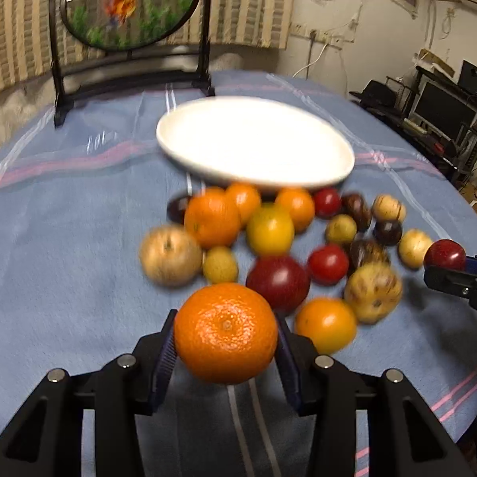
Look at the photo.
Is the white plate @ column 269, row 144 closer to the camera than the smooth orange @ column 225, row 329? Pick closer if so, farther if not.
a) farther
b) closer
a)
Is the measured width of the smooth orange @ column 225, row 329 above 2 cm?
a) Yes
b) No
a)
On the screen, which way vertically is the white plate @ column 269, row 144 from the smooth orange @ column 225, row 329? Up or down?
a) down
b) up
b)
